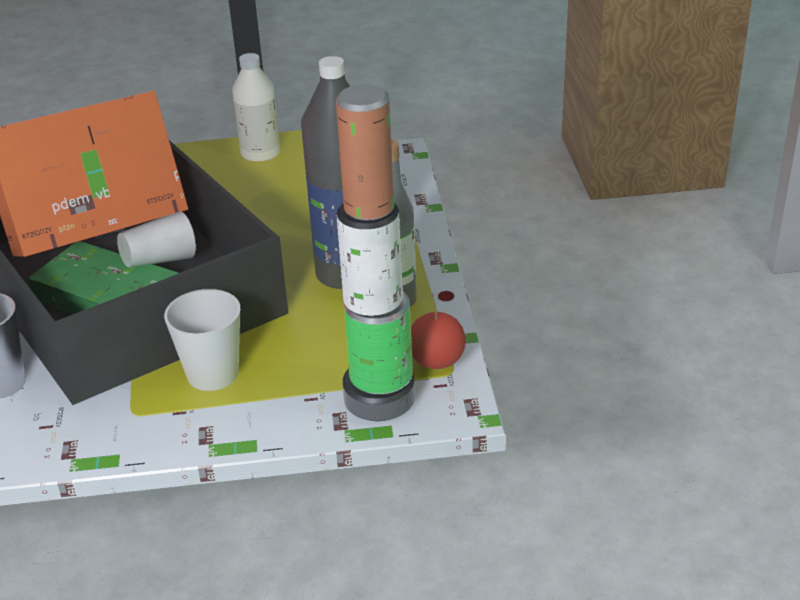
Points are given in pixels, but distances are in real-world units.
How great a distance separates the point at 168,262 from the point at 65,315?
0.543 feet

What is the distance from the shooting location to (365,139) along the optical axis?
1.189 metres

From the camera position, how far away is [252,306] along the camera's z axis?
1529 millimetres

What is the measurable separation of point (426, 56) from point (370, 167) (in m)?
2.676

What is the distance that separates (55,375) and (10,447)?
0.367 feet

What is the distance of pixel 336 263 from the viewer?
1586 millimetres

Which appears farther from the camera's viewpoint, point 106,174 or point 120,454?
point 106,174

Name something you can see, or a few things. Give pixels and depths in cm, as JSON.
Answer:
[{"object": "cup", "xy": [157, 241], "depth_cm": 158.5}]

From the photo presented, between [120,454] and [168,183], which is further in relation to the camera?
[168,183]

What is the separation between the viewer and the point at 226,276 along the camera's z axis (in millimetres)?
1481

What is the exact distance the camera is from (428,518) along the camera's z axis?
2224 mm

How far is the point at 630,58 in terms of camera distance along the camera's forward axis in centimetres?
285.6

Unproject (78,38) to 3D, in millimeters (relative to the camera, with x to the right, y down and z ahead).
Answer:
(-1075, -874, 4015)

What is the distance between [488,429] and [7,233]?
66.8cm

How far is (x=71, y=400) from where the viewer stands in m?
1.436

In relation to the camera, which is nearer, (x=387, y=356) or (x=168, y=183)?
(x=387, y=356)

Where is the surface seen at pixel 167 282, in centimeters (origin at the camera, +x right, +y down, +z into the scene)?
(-27.7, -2.1, 143.3)

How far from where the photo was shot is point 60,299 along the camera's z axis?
5.171 ft
